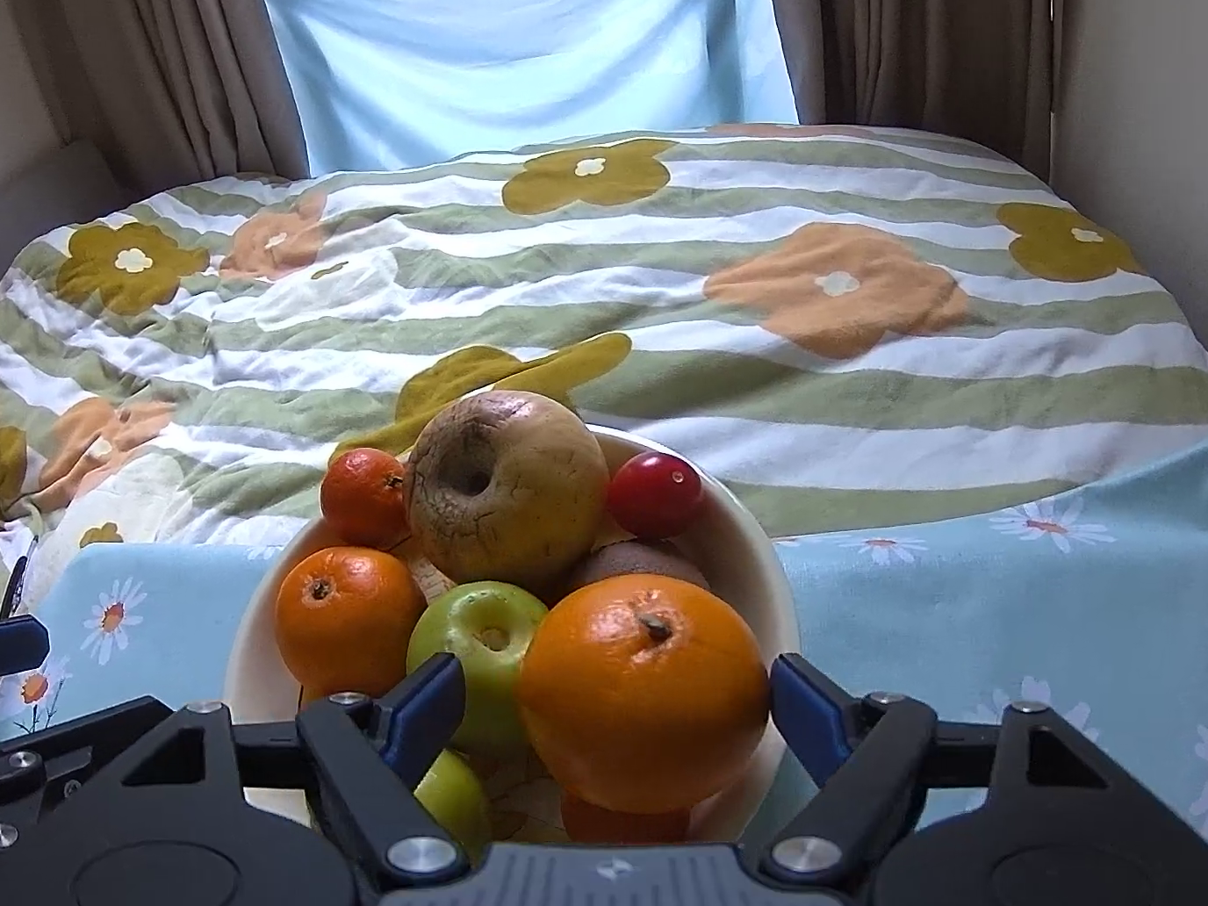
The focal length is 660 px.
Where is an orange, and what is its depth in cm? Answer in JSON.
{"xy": [645, 681], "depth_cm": 11.7}
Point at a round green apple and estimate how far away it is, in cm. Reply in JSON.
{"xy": [484, 621], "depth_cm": 18.5}
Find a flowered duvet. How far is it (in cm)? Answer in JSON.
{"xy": [869, 324], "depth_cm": 59.1}
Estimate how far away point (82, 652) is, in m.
0.263
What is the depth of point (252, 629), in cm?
21.7
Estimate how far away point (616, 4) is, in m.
1.049
